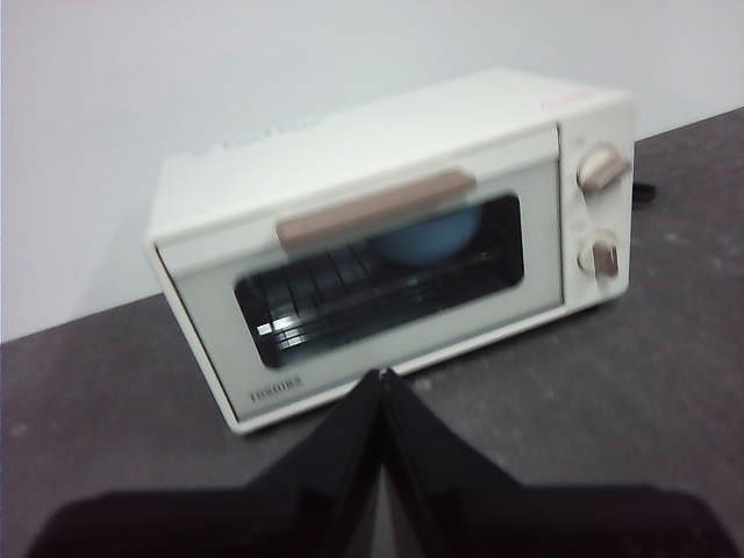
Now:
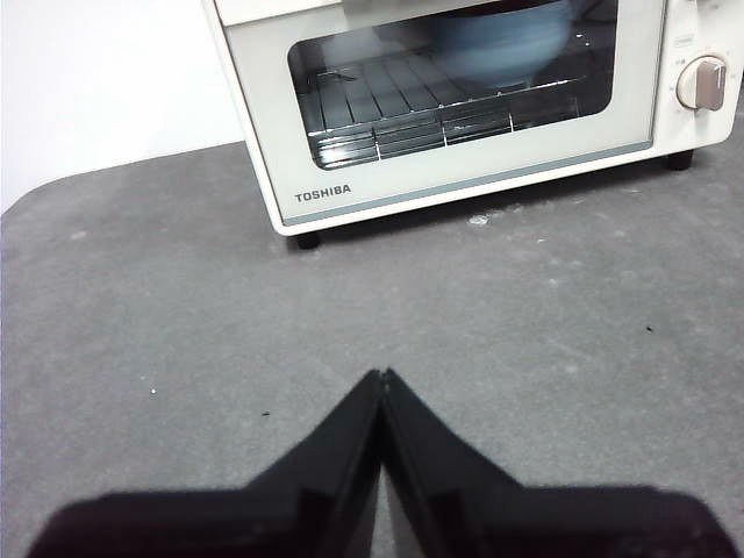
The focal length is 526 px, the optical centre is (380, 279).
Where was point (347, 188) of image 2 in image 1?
[298, 381]
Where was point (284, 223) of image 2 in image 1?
[238, 420]
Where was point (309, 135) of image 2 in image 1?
[258, 340]
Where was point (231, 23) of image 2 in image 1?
[177, 268]
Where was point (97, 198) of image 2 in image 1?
[33, 375]
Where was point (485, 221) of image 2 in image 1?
[429, 386]
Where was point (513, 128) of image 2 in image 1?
[443, 307]
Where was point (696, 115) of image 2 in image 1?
[597, 278]
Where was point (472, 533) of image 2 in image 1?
on the gripper
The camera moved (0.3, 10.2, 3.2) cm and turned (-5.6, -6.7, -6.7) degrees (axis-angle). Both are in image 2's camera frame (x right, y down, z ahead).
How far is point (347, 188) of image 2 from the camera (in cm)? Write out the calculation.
In image 1: (298, 381)
Lens distortion: small
Corrected for the turn = (298, 381) rotated by (5.6, 6.7, 6.7) degrees = (353, 321)
Disparity in y = 321 - 188 = 133 px
Pixels from centre = 321 - 279 = 42 px
Depth = (focal length × move down - pixels from centre × move ahead) / disparity = (526 × 10.2 - 42 × 3.2) / 133 = (5365.2 - 134.4) / 133 = 5230.8 / 133 = 39.3 cm
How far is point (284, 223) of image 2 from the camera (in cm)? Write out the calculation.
In image 1: (238, 420)
Lens distortion: small
Corrected for the turn = (238, 420) rotated by (5.6, 6.7, 6.7) degrees = (293, 350)
Disparity in y = 350 - 223 = 127 px
Pixels from centre = 350 - 279 = 71 px
Depth = (focal length × move down - pixels from centre × move ahead) / disparity = (526 × 10.2 - 71 × 3.2) / 127 = (5365.2 - 227.2) / 127 = 5138 / 127 = 40.5 cm
